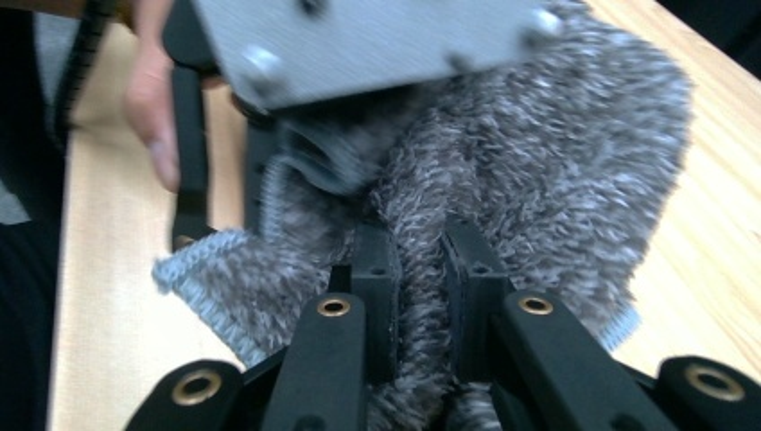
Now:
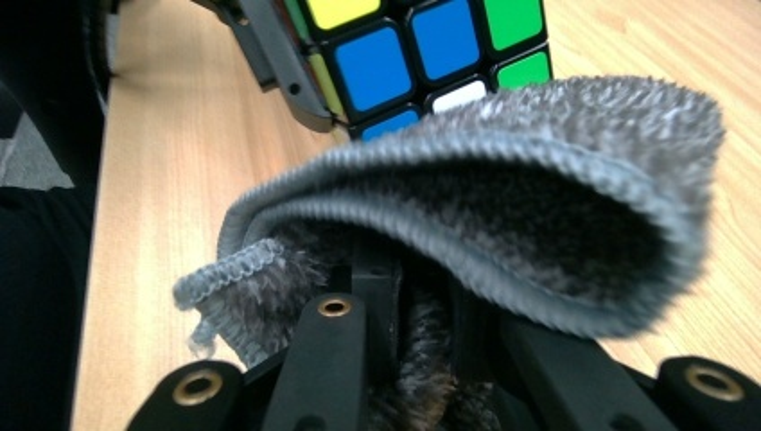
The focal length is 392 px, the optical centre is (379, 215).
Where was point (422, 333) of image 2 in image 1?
moved
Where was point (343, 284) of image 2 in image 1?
on the gripper
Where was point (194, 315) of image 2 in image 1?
hidden
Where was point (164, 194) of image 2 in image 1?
[138, 260]
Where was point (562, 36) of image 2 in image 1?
hidden
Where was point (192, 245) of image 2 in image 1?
[173, 320]
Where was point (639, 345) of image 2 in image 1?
hidden
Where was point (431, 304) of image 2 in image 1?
moved
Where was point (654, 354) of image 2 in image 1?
hidden
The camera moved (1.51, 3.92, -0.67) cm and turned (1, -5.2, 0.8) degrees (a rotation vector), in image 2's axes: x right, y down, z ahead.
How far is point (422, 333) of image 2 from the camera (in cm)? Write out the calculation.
In image 1: it moved, so can't triangulate
Depth by eye ≈ 8.3 cm
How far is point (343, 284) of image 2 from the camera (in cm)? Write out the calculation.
In image 1: it moves with the camera, so can't triangulate
Depth by eye ≈ 8.4 cm
